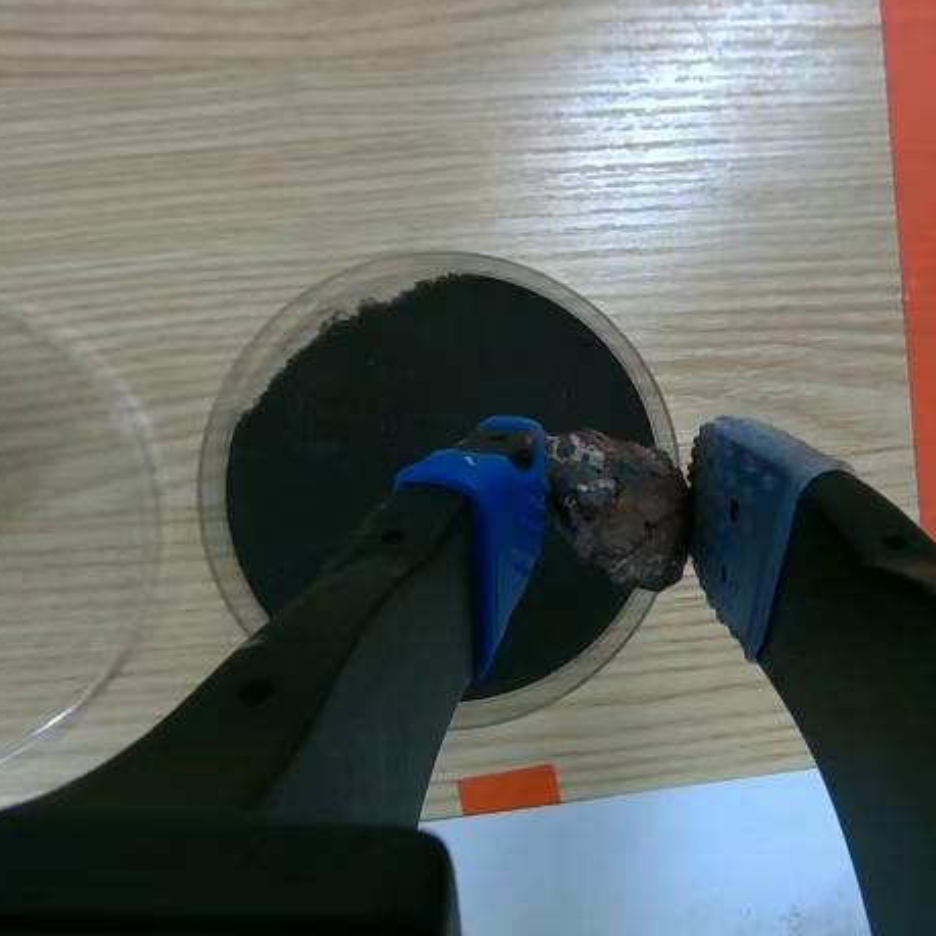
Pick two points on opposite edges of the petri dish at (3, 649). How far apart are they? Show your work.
Real size ≈ 8.4 cm
Opposite edges: (25, 321), (25, 747)
Size in pixels = 747 - 321 = 426 px
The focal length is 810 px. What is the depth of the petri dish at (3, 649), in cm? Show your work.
Distance from the camera = focal length * real size / size in pixels = 810 * 8.4 / 426 = 16.0 cm
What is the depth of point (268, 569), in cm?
15.8
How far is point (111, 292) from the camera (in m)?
0.16
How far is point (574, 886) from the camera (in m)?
0.17
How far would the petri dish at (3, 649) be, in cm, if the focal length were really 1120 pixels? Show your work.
Distance from the camera = focal length * real size / size in pixels = 1120 * 8.4 / 426 = 22.1 cm
